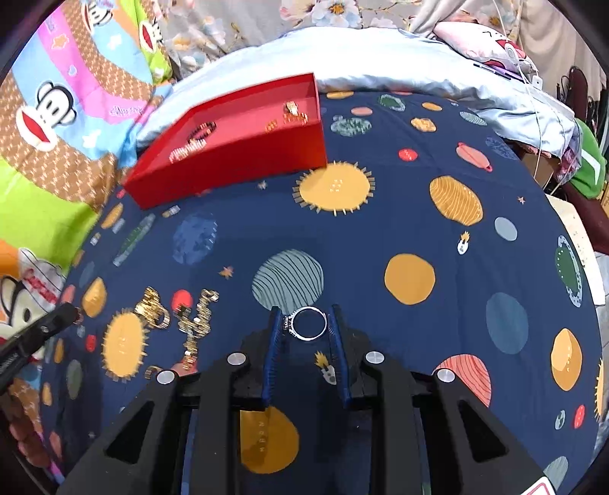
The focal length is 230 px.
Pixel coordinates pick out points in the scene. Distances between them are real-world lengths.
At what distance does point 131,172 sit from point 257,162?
17.6cm

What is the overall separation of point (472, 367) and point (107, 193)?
1.887 ft

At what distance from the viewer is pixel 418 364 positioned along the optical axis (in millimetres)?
110

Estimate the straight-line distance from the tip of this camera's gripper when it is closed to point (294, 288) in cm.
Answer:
3.0

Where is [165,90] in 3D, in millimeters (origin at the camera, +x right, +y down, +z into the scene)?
(-488, -576, 557)

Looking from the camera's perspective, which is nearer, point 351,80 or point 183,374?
point 183,374

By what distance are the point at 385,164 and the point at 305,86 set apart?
0.247 metres

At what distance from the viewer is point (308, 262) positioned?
0.160 metres

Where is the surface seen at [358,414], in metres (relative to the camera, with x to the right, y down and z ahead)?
(0.028, 0.084, 0.103)

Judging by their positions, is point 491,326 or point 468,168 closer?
point 491,326

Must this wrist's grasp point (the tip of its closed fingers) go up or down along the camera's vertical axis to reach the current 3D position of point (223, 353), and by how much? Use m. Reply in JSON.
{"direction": "down", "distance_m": 0.026}

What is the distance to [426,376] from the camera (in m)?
0.071

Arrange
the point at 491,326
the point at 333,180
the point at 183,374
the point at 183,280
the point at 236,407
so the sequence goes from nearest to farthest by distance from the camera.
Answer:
1. the point at 236,407
2. the point at 491,326
3. the point at 183,374
4. the point at 183,280
5. the point at 333,180

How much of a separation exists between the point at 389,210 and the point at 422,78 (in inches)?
13.42

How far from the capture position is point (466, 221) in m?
0.153

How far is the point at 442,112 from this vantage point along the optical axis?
0.262 meters

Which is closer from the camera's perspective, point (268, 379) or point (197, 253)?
point (268, 379)

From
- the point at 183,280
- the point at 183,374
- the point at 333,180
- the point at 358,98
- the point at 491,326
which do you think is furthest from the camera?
the point at 358,98

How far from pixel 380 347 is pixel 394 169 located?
15.8 centimetres

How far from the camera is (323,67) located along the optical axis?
1.186 ft

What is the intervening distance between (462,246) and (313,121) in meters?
0.153

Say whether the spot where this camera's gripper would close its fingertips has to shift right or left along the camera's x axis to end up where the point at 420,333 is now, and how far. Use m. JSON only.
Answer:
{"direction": "right", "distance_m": 0.065}

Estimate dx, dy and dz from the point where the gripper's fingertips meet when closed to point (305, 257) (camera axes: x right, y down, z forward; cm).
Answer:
(-0.1, -3.6, 3.4)

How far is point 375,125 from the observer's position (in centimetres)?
24.9

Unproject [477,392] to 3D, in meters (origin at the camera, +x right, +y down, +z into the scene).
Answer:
(0.097, 0.077, 0.090)

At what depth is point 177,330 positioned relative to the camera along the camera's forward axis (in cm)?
15.1

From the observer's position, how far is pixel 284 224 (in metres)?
0.184
